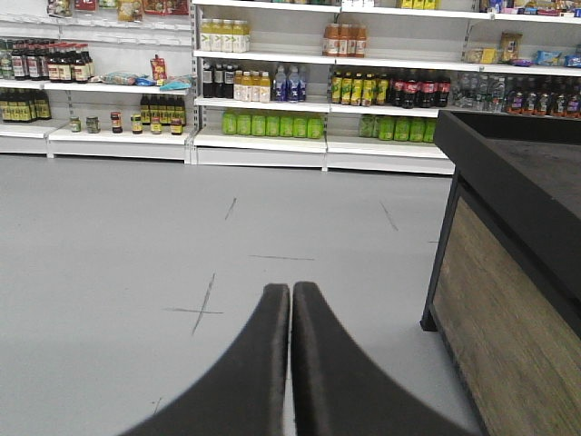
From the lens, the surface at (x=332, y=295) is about 1.7 metres away.
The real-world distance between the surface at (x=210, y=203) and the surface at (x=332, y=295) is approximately 1.0 metres.
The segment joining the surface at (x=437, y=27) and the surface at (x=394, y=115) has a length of 0.6 metres.
